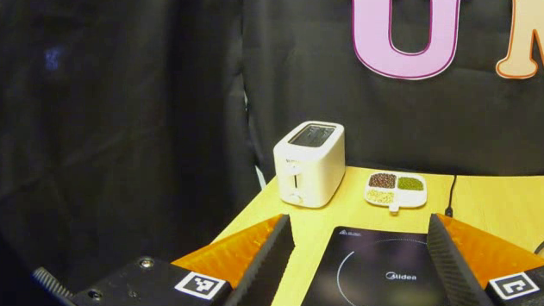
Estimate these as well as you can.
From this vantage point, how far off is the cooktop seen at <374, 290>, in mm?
Around 354 mm.
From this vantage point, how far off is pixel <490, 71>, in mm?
Around 453 mm.
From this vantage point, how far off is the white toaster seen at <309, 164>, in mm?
Around 579 mm.
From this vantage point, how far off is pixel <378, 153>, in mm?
Around 725 mm.
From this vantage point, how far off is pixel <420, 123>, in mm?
Around 621 mm.
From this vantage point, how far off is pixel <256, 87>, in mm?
Around 809 mm.
